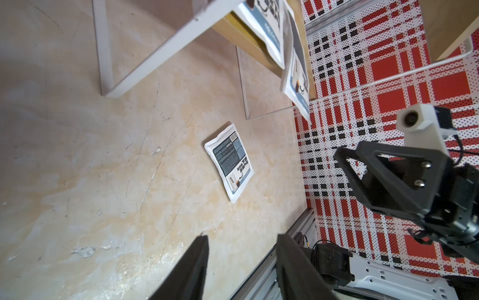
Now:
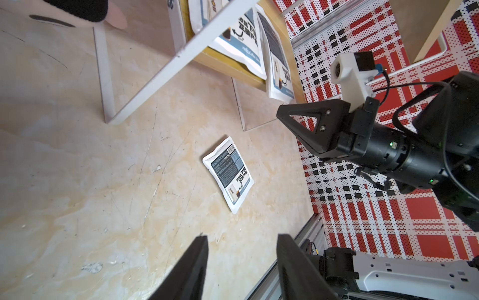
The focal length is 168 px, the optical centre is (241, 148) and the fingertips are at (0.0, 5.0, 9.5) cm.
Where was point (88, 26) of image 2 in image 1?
out of view
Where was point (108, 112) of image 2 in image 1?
[106, 83]
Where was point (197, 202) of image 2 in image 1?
[197, 189]
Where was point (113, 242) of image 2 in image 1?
[107, 226]
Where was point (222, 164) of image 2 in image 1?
[224, 152]
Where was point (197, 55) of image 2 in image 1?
[217, 21]
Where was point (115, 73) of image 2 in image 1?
[114, 40]
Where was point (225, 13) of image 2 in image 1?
out of view
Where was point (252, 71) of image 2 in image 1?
[270, 54]
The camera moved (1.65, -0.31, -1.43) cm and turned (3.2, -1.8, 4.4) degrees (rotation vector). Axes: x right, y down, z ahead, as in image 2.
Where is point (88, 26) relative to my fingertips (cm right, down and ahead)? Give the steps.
In image 1: out of view, so can't triangulate
Depth ≈ 18.0 cm
Right of the camera ≈ -16.5 cm
Down from the camera ≈ -12.2 cm
Offset = (right, down, depth) - fingertips = (-16.5, -12.2, 18.0) - (0.0, 5.0, 9.5) = (-16.5, -17.2, 8.5) cm
Between the fingers? no
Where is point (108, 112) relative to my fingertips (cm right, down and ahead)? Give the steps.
In image 1: (106, 83)
Lens distortion: small
Corrected for the turn = (106, 83) rotated by (-3.2, 1.8, -4.4) degrees = (113, 105)
Shift in y = 105 - 112 = -7 px, too small to triangulate
Depth ≈ 20.9 cm
Right of the camera ≈ -16.6 cm
Down from the camera ≈ -4.1 cm
Offset = (right, down, depth) - fingertips = (-16.6, -4.1, 20.9) - (0.0, 5.0, 9.5) = (-16.6, -9.1, 11.4) cm
Between the fingers? no
